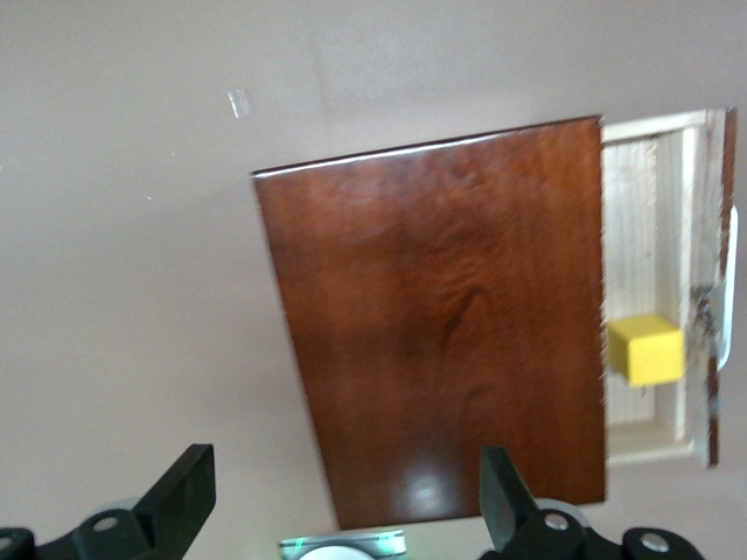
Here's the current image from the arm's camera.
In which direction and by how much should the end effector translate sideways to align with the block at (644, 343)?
25.5cm to the right
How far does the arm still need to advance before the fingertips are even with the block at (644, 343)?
About 24.8cm
